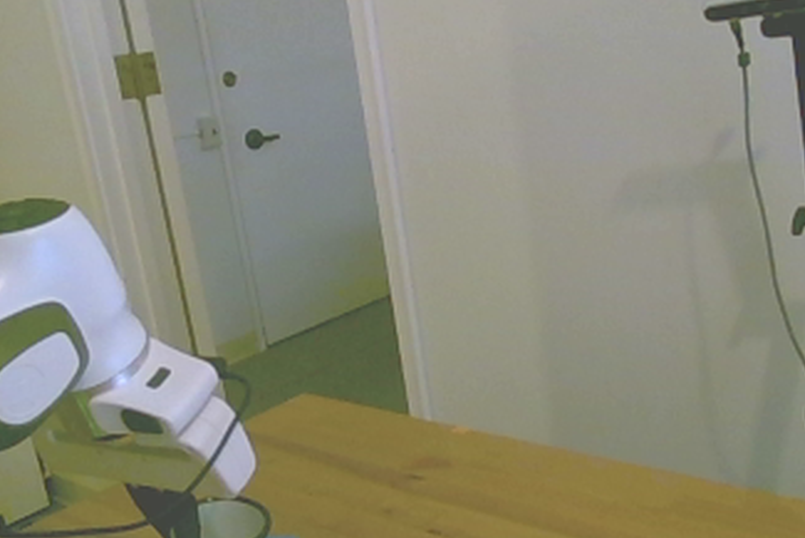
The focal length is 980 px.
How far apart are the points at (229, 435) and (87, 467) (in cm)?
15.0
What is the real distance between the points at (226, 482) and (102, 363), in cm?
13.0
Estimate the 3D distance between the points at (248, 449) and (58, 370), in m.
0.172
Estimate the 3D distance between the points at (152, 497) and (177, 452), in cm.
8.9
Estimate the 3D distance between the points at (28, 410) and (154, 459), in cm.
15.0
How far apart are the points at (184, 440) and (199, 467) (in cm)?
3.7
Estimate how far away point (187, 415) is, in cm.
71.8
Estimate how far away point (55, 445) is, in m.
0.812
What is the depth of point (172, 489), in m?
0.801
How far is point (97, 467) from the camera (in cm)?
80.8
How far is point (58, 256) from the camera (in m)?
0.662
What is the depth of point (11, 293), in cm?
64.0
